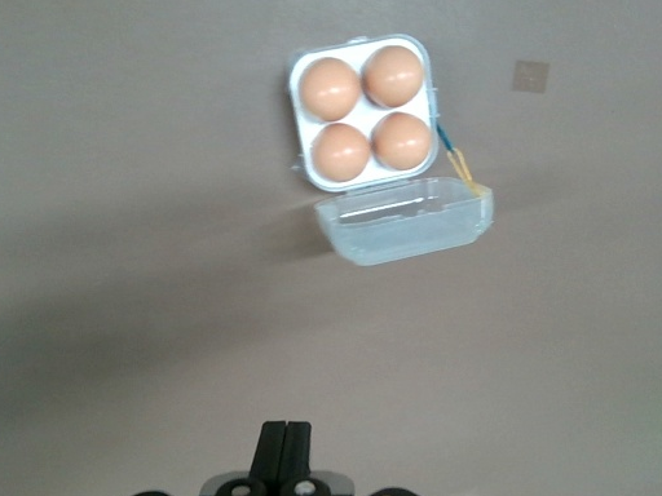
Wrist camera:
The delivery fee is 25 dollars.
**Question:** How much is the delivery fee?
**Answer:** 25 dollars

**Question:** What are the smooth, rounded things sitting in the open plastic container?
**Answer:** Eggs

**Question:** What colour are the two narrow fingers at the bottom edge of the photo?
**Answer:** Black

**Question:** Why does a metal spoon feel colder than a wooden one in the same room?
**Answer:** Metal conducts heat away from your hand faster than wood does.

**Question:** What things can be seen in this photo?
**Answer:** Eggs, plastic carton, small square mark, gripper

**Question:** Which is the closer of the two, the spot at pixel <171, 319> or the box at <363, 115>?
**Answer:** the box at <363, 115>

